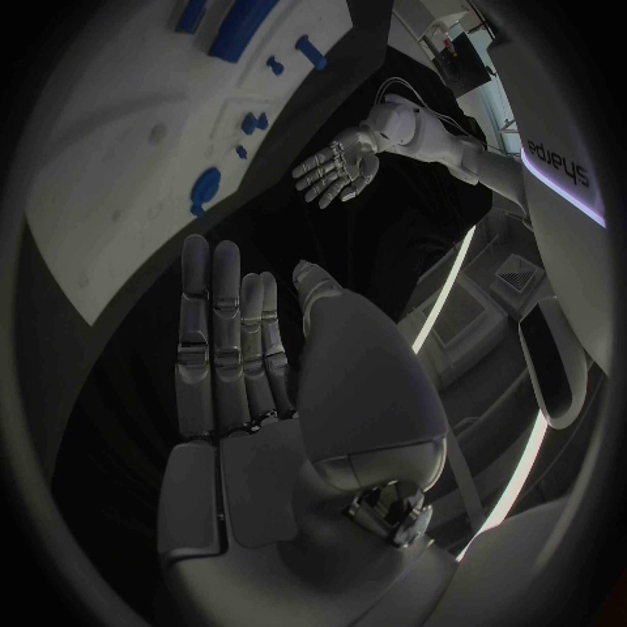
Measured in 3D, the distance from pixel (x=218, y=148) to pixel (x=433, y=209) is 136 cm.
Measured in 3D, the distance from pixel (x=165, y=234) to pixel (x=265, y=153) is 28 cm.
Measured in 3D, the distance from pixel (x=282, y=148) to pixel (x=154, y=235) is 38 cm.
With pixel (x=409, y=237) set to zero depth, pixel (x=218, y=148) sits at -85 cm.
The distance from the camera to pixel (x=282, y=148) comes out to 41 cm.
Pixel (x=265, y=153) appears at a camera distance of 35 cm.
